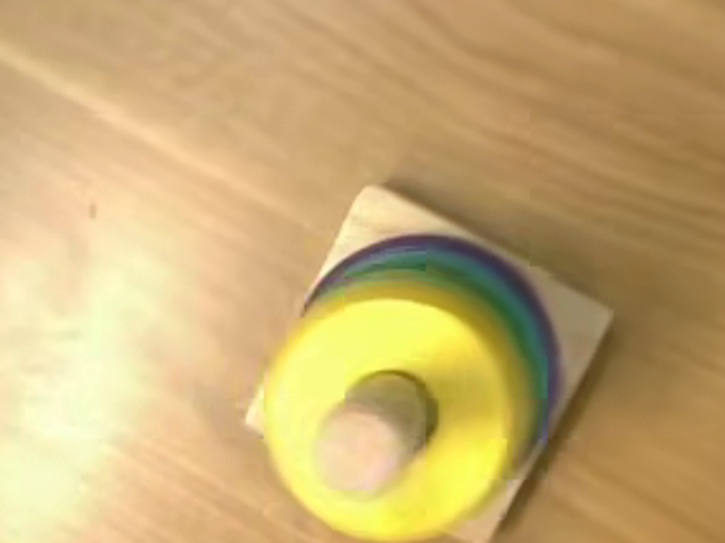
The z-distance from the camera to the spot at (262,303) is 0.321 m.
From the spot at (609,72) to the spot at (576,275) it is 0.063 m.
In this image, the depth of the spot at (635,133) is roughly 0.309 m.
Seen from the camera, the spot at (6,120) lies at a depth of 0.330 m.
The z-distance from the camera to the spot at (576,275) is 0.311 m.
